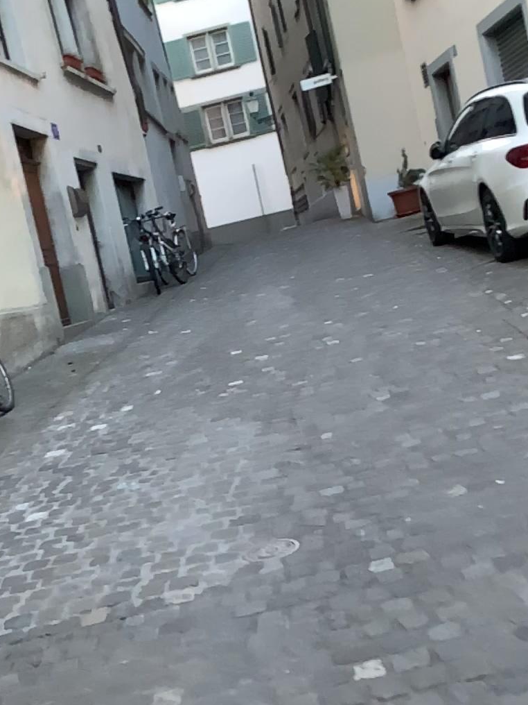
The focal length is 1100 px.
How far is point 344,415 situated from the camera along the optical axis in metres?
4.99

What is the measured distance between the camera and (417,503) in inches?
146

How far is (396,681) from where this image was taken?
8.53 feet

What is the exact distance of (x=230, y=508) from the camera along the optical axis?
13.4 feet

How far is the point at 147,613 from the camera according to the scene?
3304mm

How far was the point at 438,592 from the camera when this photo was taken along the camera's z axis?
301 centimetres

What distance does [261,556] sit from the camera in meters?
3.56

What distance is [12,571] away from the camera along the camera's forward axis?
390 centimetres
